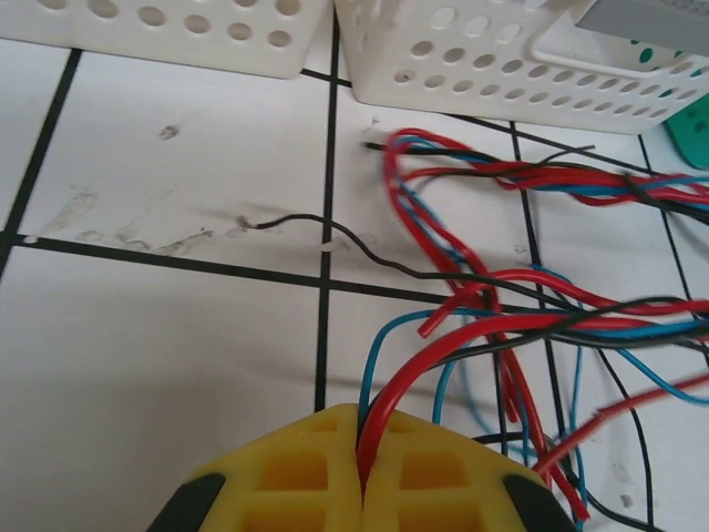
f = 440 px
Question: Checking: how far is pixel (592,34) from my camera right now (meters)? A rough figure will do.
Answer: Roughly 0.29 m

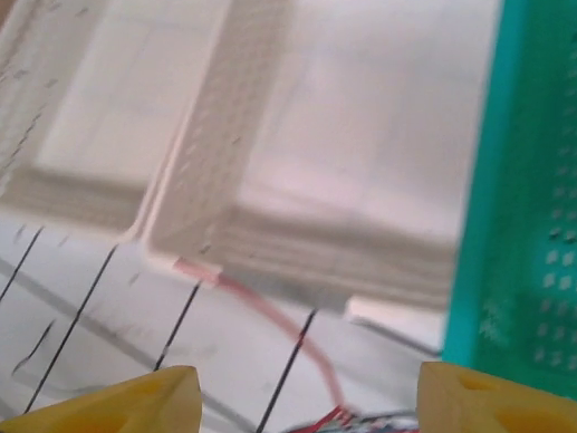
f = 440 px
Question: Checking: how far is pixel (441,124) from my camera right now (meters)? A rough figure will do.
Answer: Roughly 0.33 m

